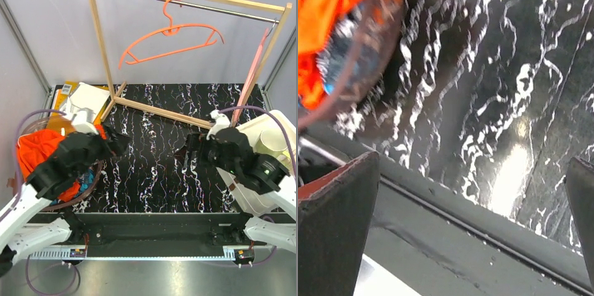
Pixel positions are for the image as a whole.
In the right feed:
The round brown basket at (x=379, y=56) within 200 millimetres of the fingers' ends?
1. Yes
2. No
2
